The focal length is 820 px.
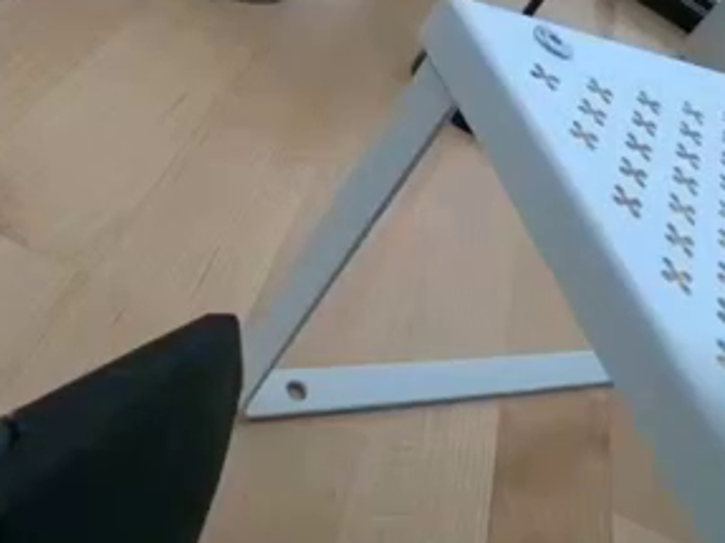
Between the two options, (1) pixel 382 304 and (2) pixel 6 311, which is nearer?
(2) pixel 6 311

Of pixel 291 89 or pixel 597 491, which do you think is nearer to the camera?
pixel 597 491

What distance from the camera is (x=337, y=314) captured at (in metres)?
0.287

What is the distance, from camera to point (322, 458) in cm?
24.8

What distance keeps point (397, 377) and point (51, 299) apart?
0.359ft

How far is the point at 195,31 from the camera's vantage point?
35.3 cm

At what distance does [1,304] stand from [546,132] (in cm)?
16.4

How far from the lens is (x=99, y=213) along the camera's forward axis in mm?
269

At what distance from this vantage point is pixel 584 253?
0.128m

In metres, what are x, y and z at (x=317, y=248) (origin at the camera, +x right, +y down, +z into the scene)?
(-0.010, -0.006, 0.201)

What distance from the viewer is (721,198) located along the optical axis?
0.511 ft

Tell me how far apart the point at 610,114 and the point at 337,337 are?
5.76 inches

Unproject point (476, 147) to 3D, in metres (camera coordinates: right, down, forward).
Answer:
(0.057, -0.061, 0.397)

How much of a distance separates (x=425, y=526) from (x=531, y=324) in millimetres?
110

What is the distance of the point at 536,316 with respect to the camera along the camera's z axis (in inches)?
13.23

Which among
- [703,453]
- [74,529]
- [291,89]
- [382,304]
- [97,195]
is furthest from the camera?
[291,89]

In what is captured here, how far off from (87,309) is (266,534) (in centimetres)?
8.1

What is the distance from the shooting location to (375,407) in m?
0.267

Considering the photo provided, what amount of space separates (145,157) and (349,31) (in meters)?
0.161

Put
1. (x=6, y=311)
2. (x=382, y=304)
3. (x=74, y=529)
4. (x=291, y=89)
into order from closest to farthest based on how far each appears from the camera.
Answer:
(x=74, y=529), (x=6, y=311), (x=382, y=304), (x=291, y=89)

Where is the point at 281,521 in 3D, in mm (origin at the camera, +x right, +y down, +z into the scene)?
(-21, 67, 230)

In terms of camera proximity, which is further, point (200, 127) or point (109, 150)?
point (200, 127)

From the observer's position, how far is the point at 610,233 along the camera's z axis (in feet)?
0.416
